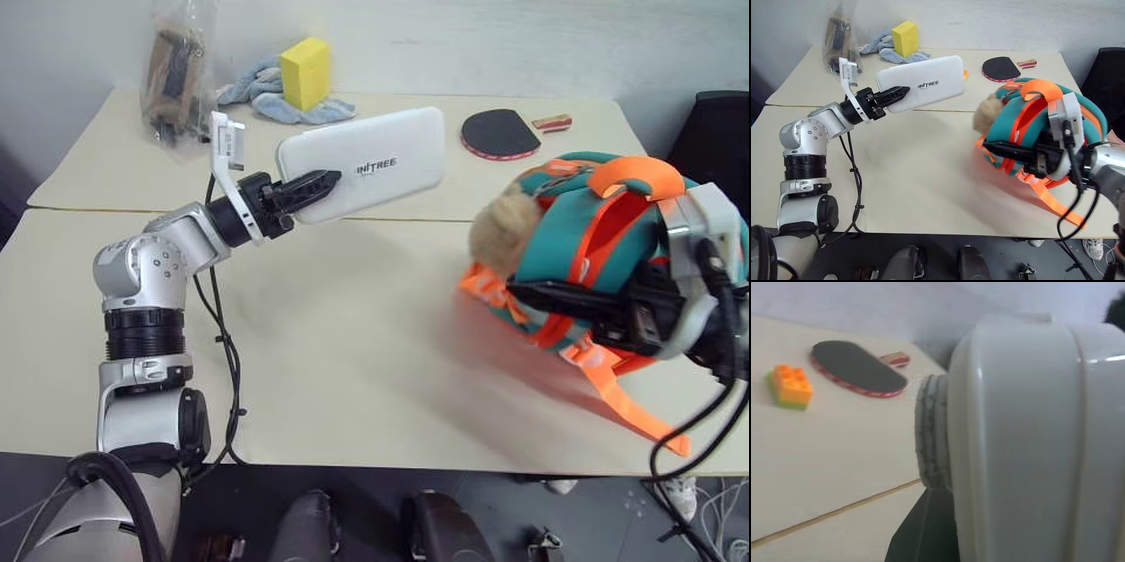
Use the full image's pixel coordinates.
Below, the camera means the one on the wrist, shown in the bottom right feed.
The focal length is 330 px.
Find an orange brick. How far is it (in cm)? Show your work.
Position in the image: (788, 384)
Edges: (773, 384), (809, 384)
Size in pixels = 809 − 773 = 36 px
True size ≈ 3.6 cm
Depth = focal length × true size / size in pixels = 330 × 3.6 / 36 = 33.0 cm
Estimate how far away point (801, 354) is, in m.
0.420
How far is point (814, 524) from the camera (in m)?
0.255
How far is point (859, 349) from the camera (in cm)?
51.3
